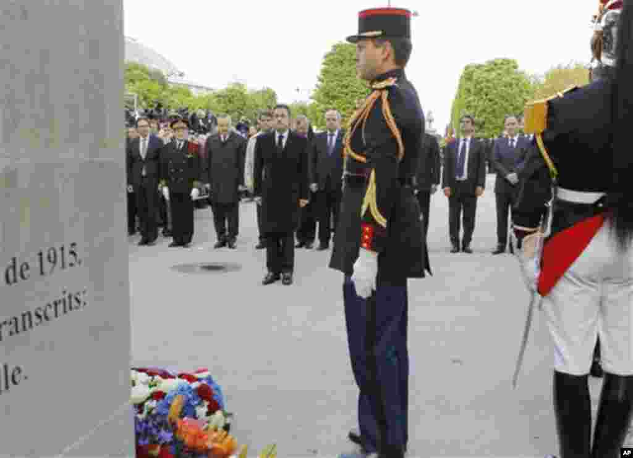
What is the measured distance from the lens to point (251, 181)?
9.48 metres

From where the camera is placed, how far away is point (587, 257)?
9.62ft

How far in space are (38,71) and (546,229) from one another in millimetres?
2132

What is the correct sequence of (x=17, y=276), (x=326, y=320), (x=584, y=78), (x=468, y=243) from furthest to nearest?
(x=584, y=78), (x=468, y=243), (x=326, y=320), (x=17, y=276)

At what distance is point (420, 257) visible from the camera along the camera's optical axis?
3.42 m

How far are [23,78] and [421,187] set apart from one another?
377 inches

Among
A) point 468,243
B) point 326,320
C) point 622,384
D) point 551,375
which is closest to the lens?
point 622,384

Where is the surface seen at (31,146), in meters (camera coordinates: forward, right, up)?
(2.17, -0.87, 0.25)

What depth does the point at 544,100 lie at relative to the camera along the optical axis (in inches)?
117

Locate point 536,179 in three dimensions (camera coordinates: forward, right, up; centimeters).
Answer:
(301, 94, 21)

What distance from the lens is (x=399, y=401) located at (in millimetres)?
3434

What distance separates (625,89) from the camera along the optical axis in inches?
109

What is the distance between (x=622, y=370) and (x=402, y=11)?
1.88 meters

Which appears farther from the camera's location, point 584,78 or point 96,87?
point 584,78

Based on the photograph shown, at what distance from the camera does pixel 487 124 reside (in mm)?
60156

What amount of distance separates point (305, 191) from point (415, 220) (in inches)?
208

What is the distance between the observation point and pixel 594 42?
3.10m

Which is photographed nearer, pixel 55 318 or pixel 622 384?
pixel 55 318

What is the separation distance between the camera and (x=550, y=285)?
3.00 meters

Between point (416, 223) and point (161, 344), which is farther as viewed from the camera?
point (161, 344)

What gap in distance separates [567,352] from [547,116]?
3.27 ft

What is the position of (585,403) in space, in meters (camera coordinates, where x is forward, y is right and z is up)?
(3.05, 1.16, -0.76)

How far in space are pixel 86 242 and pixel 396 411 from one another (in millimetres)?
1711
